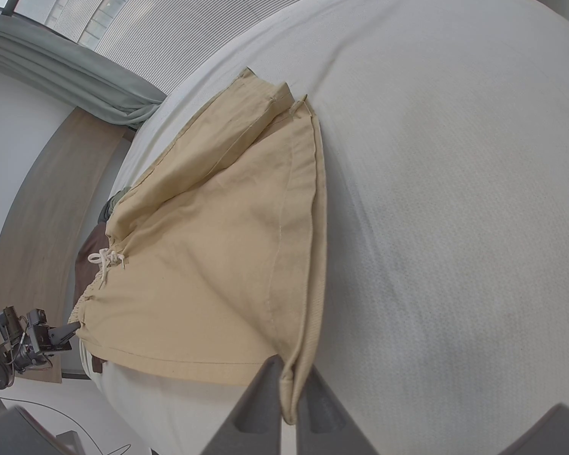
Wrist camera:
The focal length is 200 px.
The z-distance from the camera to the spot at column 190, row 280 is 17.1cm.
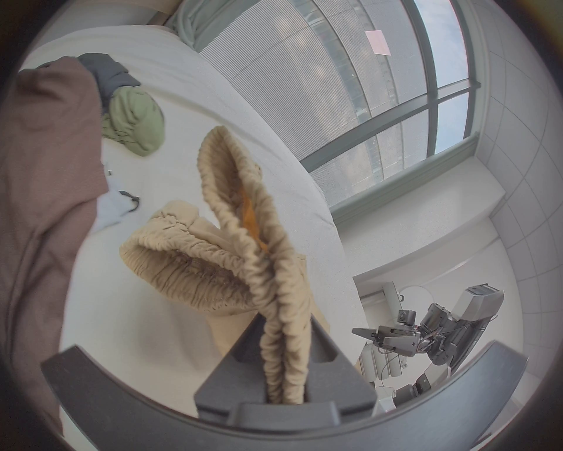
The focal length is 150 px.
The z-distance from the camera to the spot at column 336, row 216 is 193.2cm.
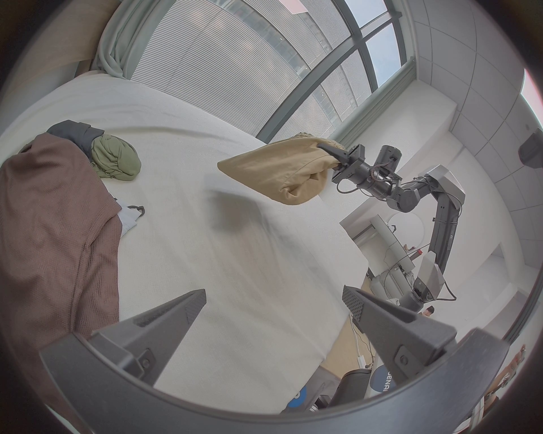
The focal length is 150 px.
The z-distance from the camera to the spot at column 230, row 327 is 19.0cm.
